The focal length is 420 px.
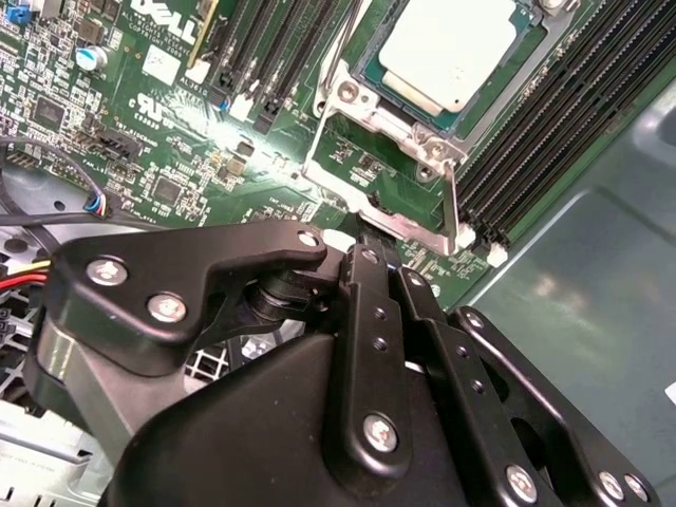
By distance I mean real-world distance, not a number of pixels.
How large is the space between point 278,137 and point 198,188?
0.05 m

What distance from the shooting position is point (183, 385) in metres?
0.07

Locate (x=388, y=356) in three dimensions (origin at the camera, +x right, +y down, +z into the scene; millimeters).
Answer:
(10, 21, 82)

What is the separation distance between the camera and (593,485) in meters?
0.08

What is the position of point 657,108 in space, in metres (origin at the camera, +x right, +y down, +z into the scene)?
(0.138, -0.062, 0.178)

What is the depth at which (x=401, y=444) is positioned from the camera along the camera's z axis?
64 millimetres

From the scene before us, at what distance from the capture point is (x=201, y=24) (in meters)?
0.16

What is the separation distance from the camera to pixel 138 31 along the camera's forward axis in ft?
0.55

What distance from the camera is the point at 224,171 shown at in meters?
0.20

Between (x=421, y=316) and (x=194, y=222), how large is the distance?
0.14 metres

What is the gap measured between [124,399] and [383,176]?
0.16 m

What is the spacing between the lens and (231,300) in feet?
0.33

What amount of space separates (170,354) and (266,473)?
2.5 centimetres

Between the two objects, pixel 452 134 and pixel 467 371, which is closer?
pixel 467 371

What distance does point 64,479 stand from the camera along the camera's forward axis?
18.6cm

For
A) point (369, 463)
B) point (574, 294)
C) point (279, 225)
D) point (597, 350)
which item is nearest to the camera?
point (369, 463)

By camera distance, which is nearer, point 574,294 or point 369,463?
point 369,463

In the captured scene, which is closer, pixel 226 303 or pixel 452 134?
pixel 226 303

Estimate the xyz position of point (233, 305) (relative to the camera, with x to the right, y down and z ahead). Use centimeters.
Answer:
(-2.6, 1.4, 10.4)

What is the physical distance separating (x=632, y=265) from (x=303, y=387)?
0.14m

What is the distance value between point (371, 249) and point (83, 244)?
0.08 metres

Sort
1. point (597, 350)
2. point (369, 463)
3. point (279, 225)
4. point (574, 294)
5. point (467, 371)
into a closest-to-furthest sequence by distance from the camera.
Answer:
point (369, 463), point (467, 371), point (279, 225), point (597, 350), point (574, 294)

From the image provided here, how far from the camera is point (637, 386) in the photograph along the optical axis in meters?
0.13
